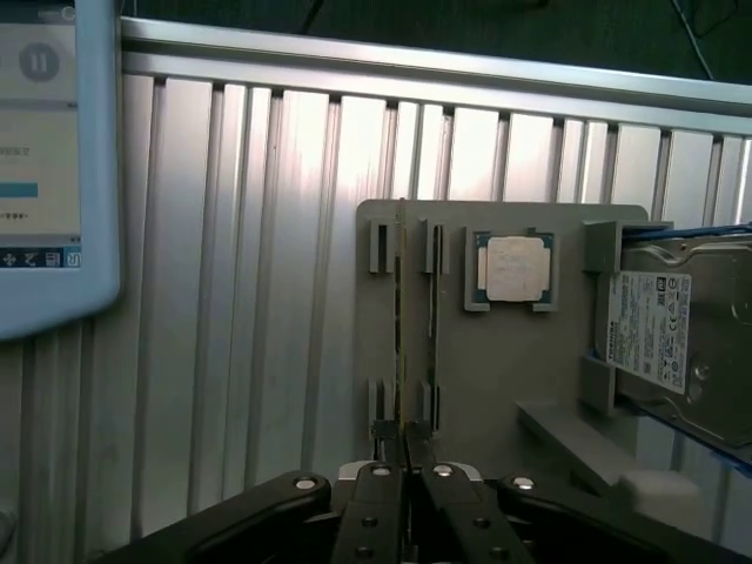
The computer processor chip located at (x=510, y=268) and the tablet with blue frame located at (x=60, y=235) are 28.7 cm apart.
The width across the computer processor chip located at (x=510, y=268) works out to 4.9 cm.
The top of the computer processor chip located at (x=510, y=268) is 2.3 cm above the tabletop.
